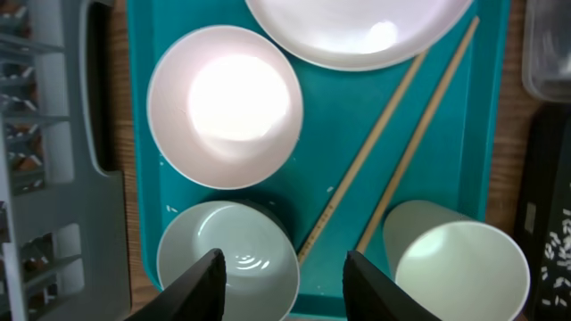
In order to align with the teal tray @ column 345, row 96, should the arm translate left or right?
right
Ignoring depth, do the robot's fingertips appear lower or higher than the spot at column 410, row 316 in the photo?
higher
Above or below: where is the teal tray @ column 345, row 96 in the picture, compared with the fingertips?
above
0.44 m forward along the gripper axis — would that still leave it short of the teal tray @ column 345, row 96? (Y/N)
N
